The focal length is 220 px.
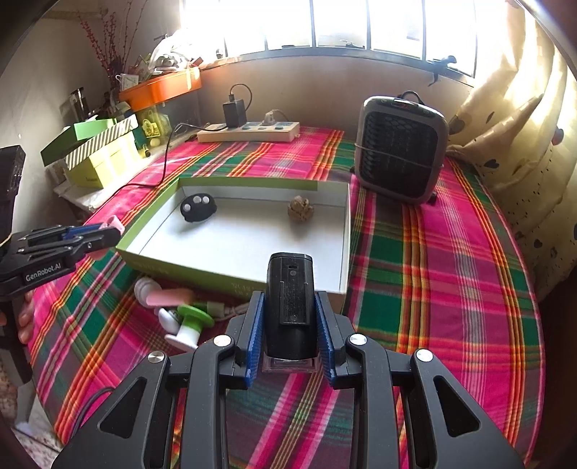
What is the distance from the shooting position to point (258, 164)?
36.4 cm

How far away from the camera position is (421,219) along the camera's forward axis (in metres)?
0.25

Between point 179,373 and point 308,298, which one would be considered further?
point 308,298

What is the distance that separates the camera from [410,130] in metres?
0.20

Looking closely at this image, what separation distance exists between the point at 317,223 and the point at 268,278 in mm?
143

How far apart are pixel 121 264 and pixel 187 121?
0.56 m

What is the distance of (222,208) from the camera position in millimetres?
281

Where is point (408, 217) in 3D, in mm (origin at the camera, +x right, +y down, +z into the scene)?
(154, -31, 251)

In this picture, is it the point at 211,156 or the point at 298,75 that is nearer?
the point at 211,156

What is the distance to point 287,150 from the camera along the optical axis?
0.40 meters

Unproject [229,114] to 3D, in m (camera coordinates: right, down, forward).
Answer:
(-0.134, -0.300, 0.450)

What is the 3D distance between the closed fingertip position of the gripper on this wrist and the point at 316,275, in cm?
7.7

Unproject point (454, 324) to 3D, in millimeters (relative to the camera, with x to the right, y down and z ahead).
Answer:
(153, 75, 150)

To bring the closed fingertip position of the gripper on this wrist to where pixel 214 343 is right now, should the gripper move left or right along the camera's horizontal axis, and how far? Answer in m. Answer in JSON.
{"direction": "left", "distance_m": 0.029}

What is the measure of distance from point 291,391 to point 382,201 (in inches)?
9.75

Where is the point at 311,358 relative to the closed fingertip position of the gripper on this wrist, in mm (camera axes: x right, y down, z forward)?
(11, 19, -33)

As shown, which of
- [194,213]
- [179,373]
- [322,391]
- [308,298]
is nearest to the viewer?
[179,373]

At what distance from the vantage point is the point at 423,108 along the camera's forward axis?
18.6 centimetres

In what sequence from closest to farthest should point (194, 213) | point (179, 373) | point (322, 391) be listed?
point (179, 373) → point (322, 391) → point (194, 213)

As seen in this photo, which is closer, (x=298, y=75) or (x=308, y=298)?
(x=308, y=298)

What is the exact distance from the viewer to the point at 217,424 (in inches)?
1.67

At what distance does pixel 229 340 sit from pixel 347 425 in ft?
0.38

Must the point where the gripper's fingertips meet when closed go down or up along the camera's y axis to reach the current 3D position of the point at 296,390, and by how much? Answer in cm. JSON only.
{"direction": "down", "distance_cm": 7.0}

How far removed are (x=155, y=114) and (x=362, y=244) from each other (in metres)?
0.66

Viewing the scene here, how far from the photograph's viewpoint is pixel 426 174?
22.0 cm

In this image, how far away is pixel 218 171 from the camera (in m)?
0.36

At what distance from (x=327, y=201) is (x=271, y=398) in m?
0.22
